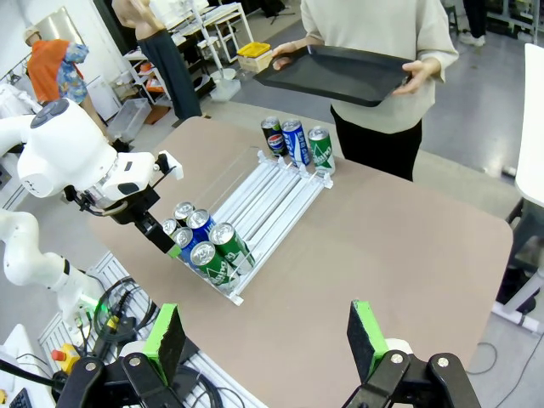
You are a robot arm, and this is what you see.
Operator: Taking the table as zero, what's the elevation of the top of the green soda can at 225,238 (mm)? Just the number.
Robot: 145
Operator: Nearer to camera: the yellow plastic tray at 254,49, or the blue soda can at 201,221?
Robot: blue soda can
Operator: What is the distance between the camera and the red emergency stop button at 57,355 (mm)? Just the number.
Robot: 710
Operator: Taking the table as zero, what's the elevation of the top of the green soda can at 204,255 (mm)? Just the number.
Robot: 146
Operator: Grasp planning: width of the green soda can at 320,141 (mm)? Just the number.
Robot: 51
